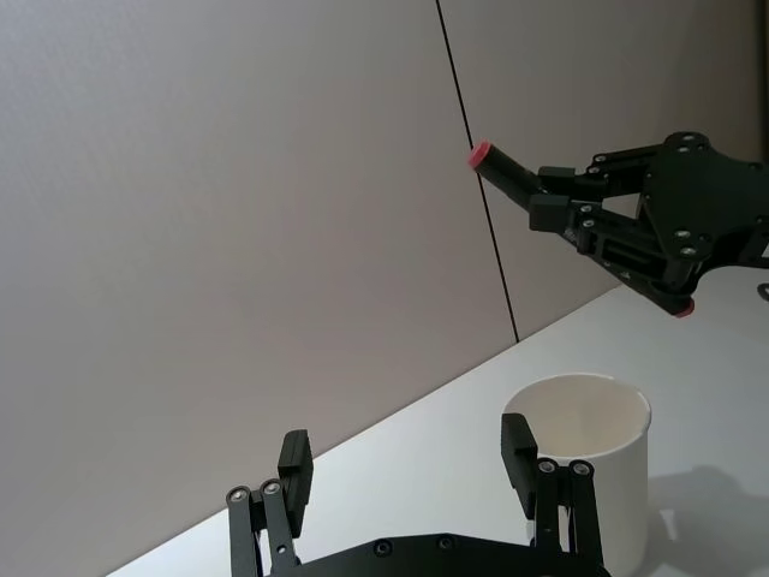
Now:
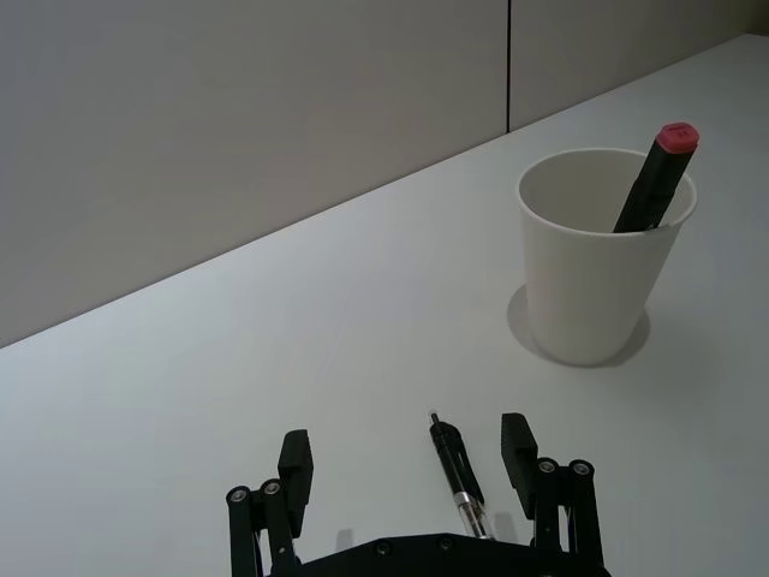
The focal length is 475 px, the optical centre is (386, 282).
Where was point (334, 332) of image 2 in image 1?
hidden
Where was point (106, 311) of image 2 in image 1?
[164, 552]
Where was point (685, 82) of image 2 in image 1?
hidden
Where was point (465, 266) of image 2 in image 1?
[490, 478]
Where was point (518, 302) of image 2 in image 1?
hidden
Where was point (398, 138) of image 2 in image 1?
[419, 362]
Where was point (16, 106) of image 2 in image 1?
[118, 380]
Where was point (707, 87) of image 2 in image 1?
hidden
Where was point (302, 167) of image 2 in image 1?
[338, 398]
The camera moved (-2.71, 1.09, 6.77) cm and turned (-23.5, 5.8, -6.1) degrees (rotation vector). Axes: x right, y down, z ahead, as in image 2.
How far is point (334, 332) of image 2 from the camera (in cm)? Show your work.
Same point in image 1: hidden, so can't triangulate
Depth ≈ 35.0 cm
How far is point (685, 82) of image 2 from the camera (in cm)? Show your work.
Same point in image 1: hidden, so can't triangulate
Depth ≈ 59.3 cm
